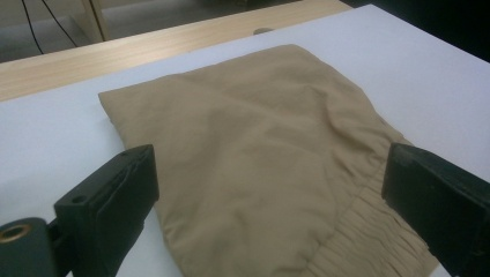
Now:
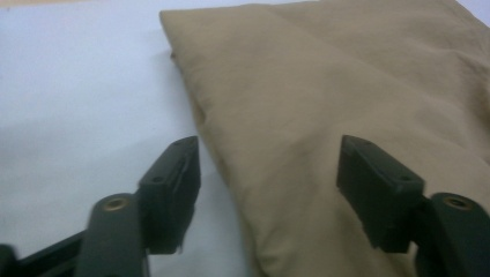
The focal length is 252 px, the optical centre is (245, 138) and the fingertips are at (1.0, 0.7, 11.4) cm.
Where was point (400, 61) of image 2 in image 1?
[271, 97]
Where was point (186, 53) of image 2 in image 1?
[116, 118]
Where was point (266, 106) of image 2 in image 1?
[170, 143]
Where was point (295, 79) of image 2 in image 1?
[191, 122]
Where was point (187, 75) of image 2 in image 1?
[119, 132]
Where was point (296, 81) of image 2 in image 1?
[192, 123]
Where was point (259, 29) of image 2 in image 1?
[169, 93]
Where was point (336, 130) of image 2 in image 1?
[218, 149]
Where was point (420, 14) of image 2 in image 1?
[285, 63]
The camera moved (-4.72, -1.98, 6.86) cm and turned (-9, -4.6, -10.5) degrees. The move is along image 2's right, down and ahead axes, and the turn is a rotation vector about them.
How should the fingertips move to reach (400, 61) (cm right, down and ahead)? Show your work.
Match in image 1: (271, 97)
Lens distortion: small
Without the rotation = (271, 97) rotated by (9, 4.6, 10.5) degrees = (304, 62)
Parallax in x = 304 - 400 = -96 px
Pixels from centre = 304 - 245 = 59 px
Depth = (focal length * move right - pixels from centre * move ahead) / parallax = (252 * (-4.72) - 59 * 6.86) / (-96) = (-1189.44 - 404.74) / (-96) = -1594.18 / (-96) = 16.6 cm
Right of the camera ≈ 10.3 cm
Down from the camera ≈ -5.2 cm
Offset = (right, down, depth) - fingertips = (10.3, -5.2, 16.6) - (1.0, 0.7, 11.4) = (9.3, -5.9, 5.2) cm
Between the fingers? no
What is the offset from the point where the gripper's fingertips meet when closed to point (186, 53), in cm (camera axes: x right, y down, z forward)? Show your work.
Match in image 1: (116, 118)
Lens distortion: small
Without the rotation = (116, 118) rotated by (9, 4.6, 10.5) degrees = (146, 57)
Parallax in x = 146 - 186 = -40 px
Pixels from centre = 146 - 245 = -99 px
Depth = (focal length * move right - pixels from centre * move ahead) / parallax = (252 * (-4.72) - (-99) * 6.86) / (-40) = (-1189.44 - (-679.14)) / (-40) = -510.3 / (-40) = 12.8 cm
Right of the camera = (x - centre x) * depth / focal length = (186 - 245) * 12.8 / 252 = -3.0 cm
Down from the camera = (y - centre y) * depth / focal length = (53 - 138) * 12.8 / 252 = -4.3 cm
Offset = (right, down, depth) - fingertips = (-3.0, -4.3, 12.8) - (1.0, 0.7, 11.4) = (-4.0, -5.0, 1.4) cm
Between the fingers? no
